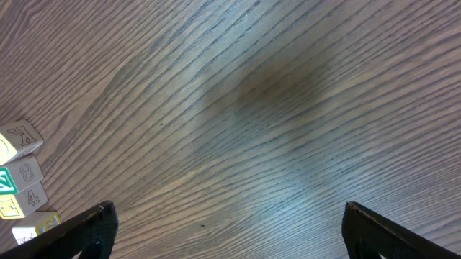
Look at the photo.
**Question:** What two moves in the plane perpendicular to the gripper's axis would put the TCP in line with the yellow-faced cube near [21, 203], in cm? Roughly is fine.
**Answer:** 22 centimeters to the left / 11 centimeters down.

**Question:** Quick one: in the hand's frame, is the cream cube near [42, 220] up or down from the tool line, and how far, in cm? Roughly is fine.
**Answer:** 14 centimeters down.

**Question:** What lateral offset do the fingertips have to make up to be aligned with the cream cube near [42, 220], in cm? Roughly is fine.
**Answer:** 21 centimeters to the left.

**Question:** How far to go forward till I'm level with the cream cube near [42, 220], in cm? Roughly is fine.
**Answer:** 12 centimeters.

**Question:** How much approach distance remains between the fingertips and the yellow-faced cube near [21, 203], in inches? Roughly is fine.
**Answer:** 5 inches.

